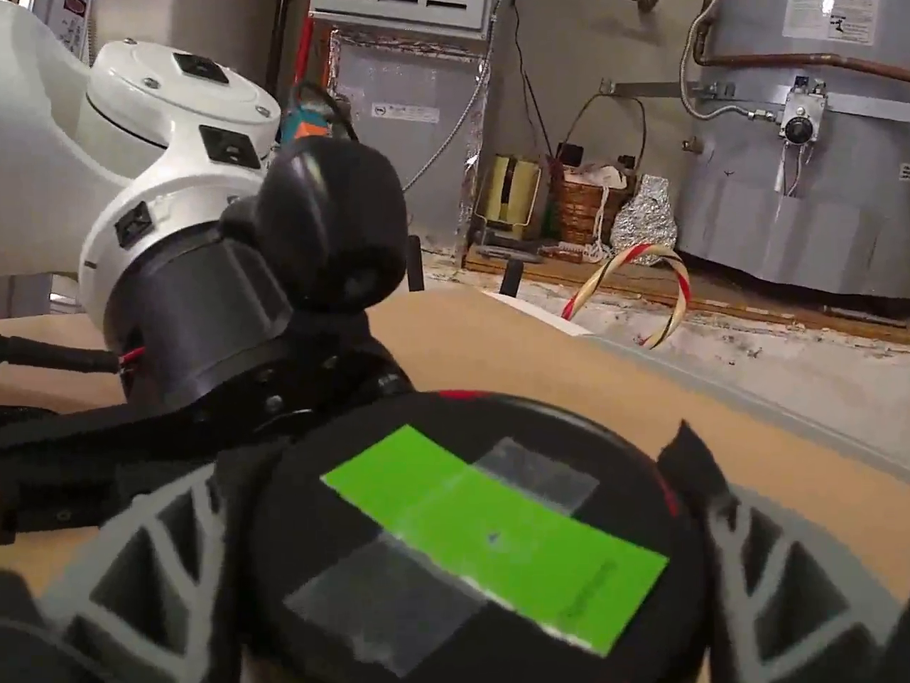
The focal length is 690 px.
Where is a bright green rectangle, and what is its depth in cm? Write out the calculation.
Position in the image: (494, 546)
Opposite edges: (346, 462), (636, 610)
Apparent size = √((636 − 346)² + (610 − 462)²) = 326 px
Real size ≈ 4.7 cm
Depth = focal length × real size / apparent size = 690 × 4.7 / 326 = 9.9 cm
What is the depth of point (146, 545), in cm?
8.9
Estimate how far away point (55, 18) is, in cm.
104.4
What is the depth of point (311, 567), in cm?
9.1
